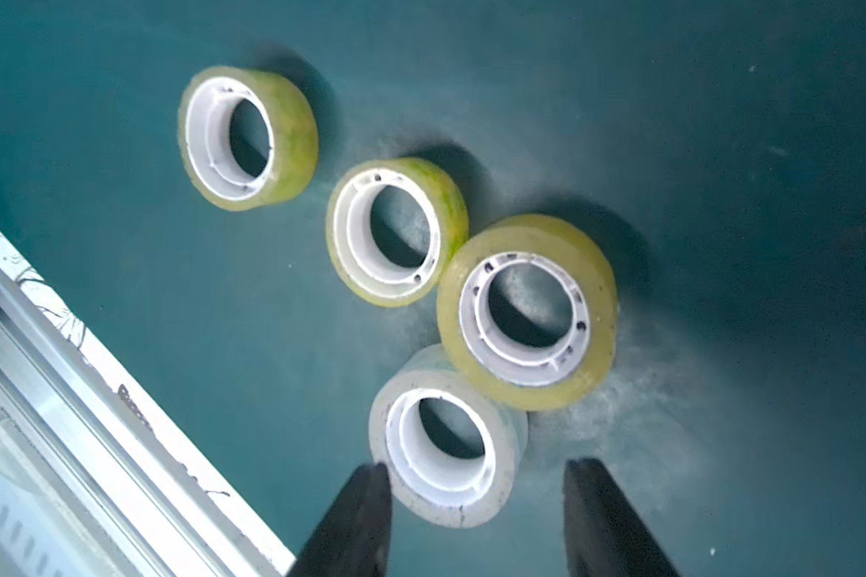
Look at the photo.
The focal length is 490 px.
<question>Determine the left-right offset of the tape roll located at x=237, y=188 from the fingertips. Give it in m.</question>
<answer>Roughly 0.075 metres left.</answer>
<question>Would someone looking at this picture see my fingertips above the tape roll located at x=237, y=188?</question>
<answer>No.</answer>
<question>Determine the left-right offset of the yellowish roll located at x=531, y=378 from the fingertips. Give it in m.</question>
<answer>Roughly 0.018 metres right.</answer>
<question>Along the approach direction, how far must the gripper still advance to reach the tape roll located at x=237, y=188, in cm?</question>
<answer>8.5 centimetres or so.</answer>
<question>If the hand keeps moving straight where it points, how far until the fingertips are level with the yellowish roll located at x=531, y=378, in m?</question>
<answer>0.041 metres more.</answer>
